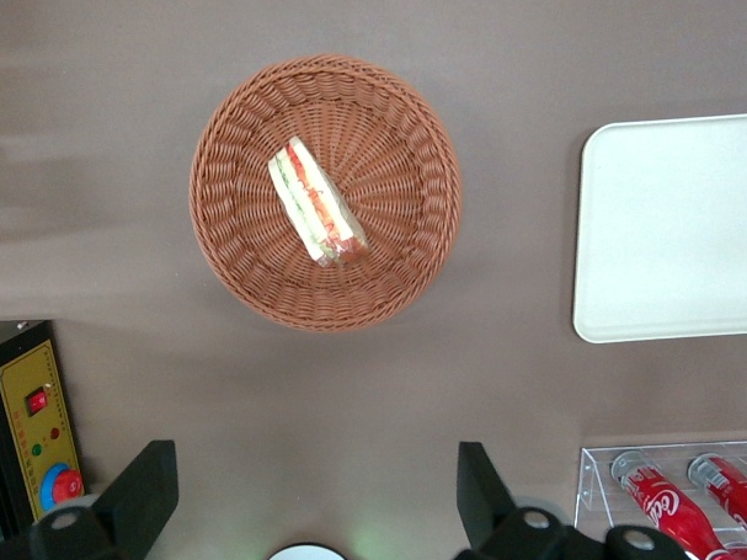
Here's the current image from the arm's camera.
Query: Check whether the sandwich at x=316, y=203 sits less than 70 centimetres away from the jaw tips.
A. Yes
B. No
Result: A. Yes
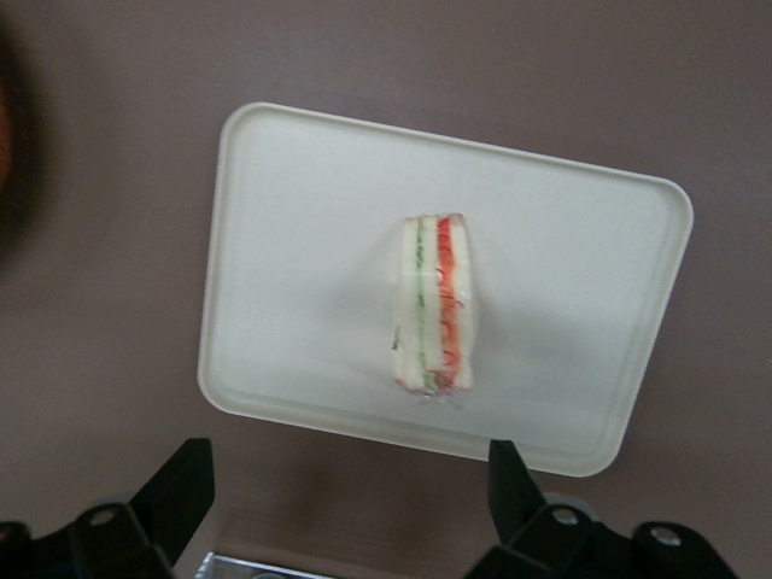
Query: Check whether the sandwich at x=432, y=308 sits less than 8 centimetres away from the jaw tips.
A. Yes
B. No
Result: B. No
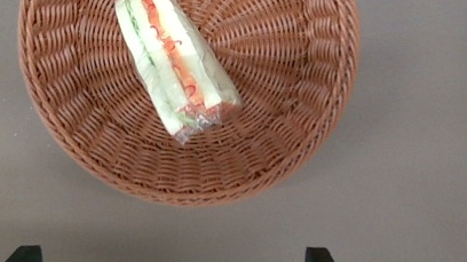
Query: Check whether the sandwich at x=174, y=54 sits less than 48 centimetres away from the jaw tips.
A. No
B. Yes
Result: B. Yes
